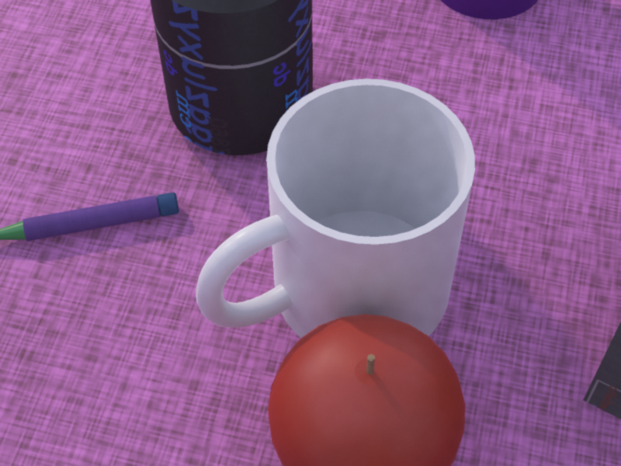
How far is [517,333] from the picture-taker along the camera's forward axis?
0.449 meters

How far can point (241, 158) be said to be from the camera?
501 mm

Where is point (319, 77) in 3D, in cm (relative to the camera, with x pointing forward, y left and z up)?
(52.8, -0.4, 7.6)

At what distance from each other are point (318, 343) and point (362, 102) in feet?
0.324

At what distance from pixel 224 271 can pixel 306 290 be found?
0.130 feet

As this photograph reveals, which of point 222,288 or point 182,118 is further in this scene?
point 182,118

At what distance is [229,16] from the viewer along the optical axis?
16.58 inches

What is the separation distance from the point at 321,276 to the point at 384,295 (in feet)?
0.081

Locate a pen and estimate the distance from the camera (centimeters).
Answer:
[91, 217], 47.1 centimeters

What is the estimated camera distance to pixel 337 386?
1.199 feet

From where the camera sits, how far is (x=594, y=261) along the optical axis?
46.9 cm

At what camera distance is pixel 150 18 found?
1.807ft

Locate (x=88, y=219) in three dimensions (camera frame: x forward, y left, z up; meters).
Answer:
(0.471, 0.096, 0.006)

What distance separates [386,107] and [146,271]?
129 millimetres

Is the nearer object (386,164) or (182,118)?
(386,164)

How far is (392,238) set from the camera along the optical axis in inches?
14.61

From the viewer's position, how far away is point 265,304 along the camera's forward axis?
42.8cm

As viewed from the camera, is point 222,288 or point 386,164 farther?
point 386,164
